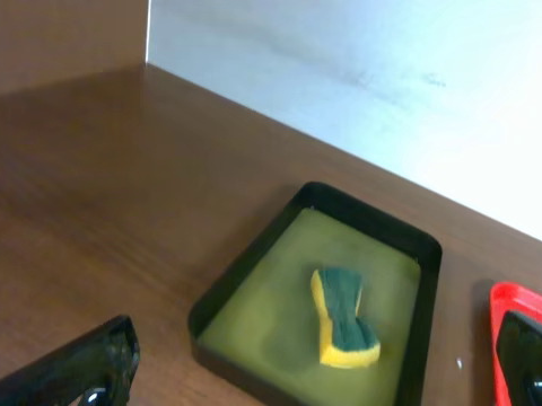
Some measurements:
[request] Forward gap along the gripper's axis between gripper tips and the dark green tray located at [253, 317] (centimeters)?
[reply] Still 18.2 cm.
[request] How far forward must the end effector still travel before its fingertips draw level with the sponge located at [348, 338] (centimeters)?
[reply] It's 16.1 cm.
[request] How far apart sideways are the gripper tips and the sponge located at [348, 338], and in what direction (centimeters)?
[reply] My estimate is 2.4 cm right.
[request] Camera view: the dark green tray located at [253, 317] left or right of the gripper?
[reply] Should be left.
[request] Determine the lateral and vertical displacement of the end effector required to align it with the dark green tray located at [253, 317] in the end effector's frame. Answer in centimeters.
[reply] Move 6.1 cm left and 16.7 cm down.
